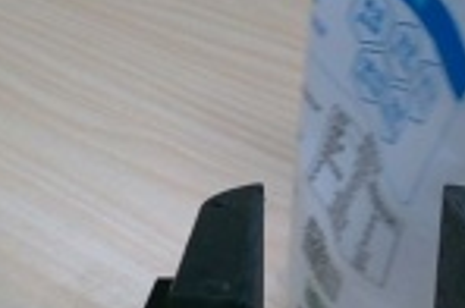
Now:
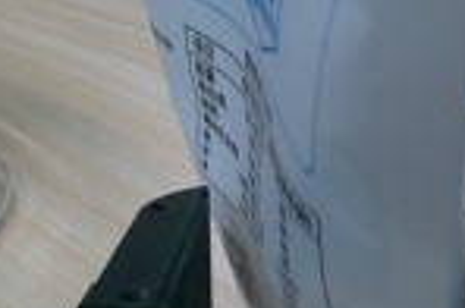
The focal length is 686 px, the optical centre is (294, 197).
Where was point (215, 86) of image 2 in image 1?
moved
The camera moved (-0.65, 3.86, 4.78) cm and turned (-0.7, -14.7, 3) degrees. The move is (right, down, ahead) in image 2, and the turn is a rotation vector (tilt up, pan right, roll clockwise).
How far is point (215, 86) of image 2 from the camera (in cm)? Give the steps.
Same point in image 1: it moved, so can't triangulate
Depth by eye: about 9.6 cm
